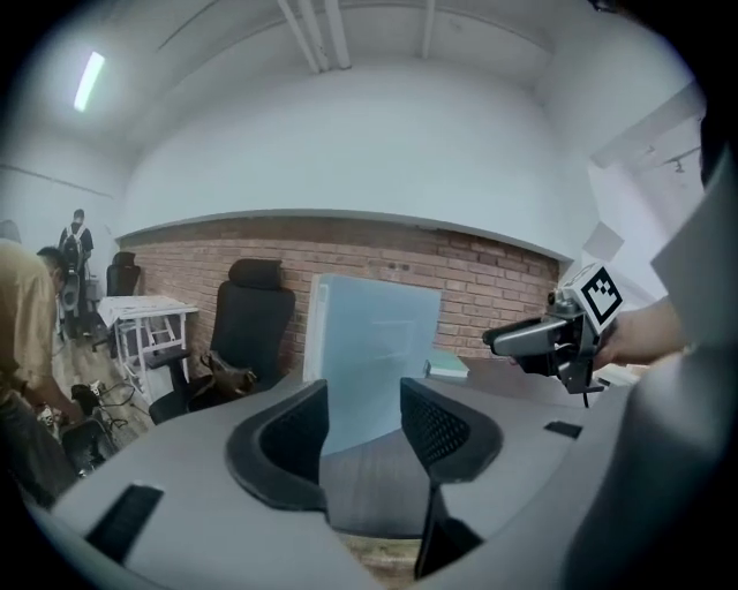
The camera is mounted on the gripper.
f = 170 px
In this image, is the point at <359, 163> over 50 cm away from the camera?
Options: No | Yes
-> Yes
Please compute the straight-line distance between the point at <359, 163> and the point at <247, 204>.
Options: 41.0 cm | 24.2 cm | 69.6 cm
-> 69.6 cm
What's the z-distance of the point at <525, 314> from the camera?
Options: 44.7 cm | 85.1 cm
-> 85.1 cm
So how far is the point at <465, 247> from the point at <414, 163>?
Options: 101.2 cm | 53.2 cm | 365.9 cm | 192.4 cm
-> 53.2 cm
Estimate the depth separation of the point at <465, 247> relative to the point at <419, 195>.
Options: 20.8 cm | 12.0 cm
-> 12.0 cm
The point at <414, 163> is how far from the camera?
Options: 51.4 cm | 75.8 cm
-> 75.8 cm
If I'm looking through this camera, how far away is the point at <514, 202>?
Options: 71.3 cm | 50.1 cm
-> 71.3 cm
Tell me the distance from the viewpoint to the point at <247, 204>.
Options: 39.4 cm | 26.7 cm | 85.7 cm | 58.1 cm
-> 85.7 cm
